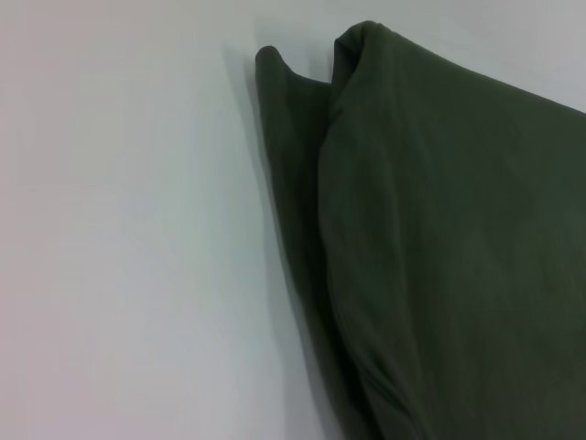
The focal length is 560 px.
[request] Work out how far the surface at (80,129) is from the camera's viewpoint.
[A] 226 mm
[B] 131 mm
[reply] [A] 226 mm
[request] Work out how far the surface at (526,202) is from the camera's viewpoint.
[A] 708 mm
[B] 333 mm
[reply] [B] 333 mm
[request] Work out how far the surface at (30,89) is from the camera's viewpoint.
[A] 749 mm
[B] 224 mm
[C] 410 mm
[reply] [B] 224 mm
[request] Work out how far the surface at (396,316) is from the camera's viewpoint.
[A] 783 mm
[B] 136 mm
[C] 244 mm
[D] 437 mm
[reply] [C] 244 mm
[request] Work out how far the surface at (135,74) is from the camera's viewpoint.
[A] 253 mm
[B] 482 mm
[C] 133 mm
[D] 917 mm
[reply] [A] 253 mm
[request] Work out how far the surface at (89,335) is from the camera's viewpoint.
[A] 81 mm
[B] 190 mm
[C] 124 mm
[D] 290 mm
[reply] [B] 190 mm
